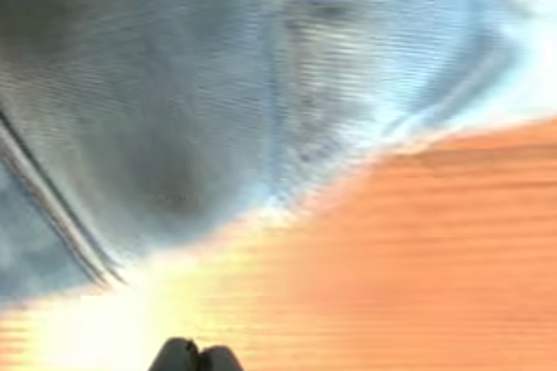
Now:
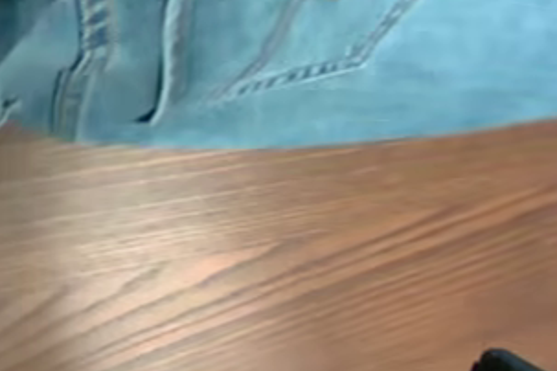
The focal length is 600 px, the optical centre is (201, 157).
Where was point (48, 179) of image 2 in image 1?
out of view
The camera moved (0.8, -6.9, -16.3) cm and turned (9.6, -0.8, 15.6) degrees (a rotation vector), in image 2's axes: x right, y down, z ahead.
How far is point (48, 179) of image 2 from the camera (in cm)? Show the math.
Match in image 1: out of view, so can't triangulate
Depth by eye ≈ 27.9 cm
